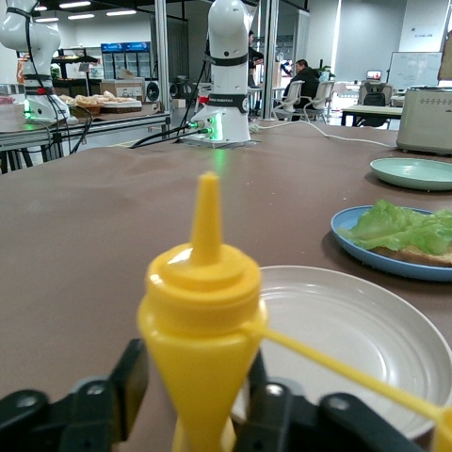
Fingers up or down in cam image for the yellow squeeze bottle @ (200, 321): up
